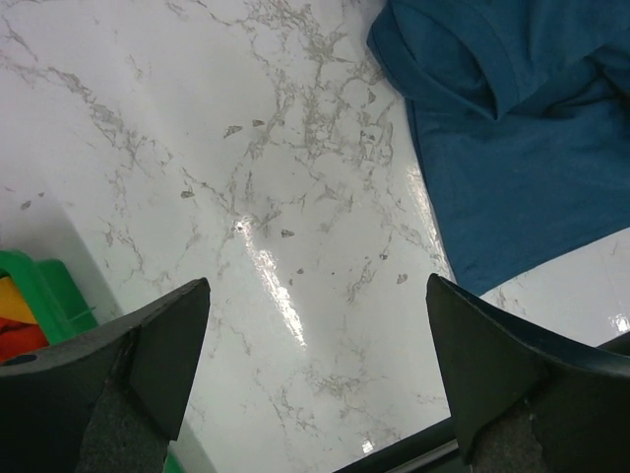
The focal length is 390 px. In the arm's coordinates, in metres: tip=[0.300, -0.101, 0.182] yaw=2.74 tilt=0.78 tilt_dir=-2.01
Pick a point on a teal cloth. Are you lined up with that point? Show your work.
Teal cloth: pixel (515, 86)
Where the gripper would land if it went straight down: (312, 240)
Error right in the picture ~ 0.148 m
Error up in the picture ~ 0.114 m
Picture right, in the arm's axes = (cos(yaw), sin(yaw)) = (cos(2.74), sin(2.74)) = (-0.920, 0.391)
Picture up, in the arm's axes = (-sin(yaw), cos(yaw)) = (-0.391, -0.920)
Move = error right * picture right + error up * picture up = 0.148 * (-0.920, 0.391) + 0.114 * (-0.391, -0.920) = (-0.181, -0.047) m
Goal = tip + move = (0.300, -0.101) + (-0.181, -0.047) = (0.119, -0.148) m
Distance to move = sqrt((-0.181)**2 + (-0.047)**2) = 0.187 m
Lined up (within 0.02 m)? 0.187 >= 0.02, so no
